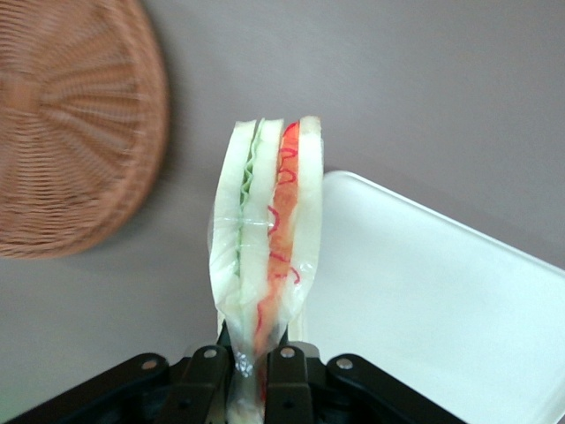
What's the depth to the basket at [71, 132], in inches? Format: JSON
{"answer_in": 12.9}
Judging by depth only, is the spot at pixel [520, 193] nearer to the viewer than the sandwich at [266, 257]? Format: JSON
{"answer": false}
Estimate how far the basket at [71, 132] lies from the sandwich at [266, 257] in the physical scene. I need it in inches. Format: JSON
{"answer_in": 11.3}
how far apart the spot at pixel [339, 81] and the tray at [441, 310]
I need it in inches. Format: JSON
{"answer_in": 10.4}
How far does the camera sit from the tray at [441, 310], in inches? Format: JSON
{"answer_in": 14.6}
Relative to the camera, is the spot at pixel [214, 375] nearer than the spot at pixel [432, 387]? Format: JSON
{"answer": true}
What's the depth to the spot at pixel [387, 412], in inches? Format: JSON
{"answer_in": 3.5}
